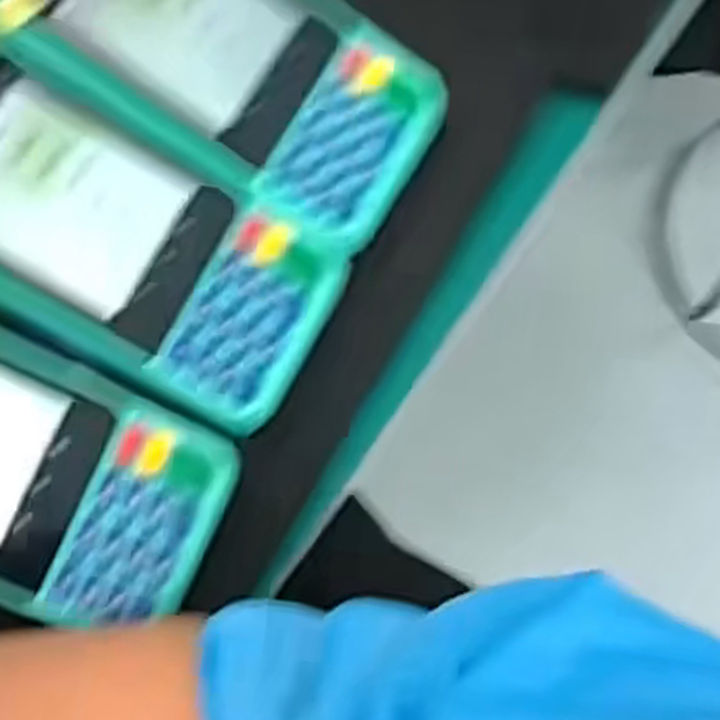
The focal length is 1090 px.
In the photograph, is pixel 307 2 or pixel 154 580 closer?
pixel 154 580

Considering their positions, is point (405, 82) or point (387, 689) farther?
point (405, 82)

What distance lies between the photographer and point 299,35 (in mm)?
398

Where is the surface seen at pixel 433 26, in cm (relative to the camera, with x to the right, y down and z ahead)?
(3.1, -14.2, 48.9)

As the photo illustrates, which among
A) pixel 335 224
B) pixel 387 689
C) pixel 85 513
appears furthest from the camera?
pixel 335 224

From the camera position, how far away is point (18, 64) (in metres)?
0.366

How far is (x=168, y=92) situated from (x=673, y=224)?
1.021 m

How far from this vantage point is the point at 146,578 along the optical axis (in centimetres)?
34.0

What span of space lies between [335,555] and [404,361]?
0.337 m

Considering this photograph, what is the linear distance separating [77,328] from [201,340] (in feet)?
0.132

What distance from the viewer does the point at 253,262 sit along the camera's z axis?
373 millimetres

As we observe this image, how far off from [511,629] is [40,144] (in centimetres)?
21.6

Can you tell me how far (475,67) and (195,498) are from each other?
0.241m

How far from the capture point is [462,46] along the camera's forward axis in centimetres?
48.8

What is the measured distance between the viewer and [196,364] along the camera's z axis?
1.181 ft

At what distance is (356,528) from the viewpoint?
718 millimetres

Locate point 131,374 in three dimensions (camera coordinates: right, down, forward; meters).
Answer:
(-0.075, 0.005, 0.353)

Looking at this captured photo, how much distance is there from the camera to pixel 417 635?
0.293 m

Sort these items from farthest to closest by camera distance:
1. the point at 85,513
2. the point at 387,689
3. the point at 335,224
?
the point at 335,224, the point at 85,513, the point at 387,689

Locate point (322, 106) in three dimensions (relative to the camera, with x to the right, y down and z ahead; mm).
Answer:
(-14, -87, 392)

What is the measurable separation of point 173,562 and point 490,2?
11.30 inches

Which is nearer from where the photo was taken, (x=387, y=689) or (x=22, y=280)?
(x=387, y=689)

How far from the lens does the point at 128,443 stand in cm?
34.6
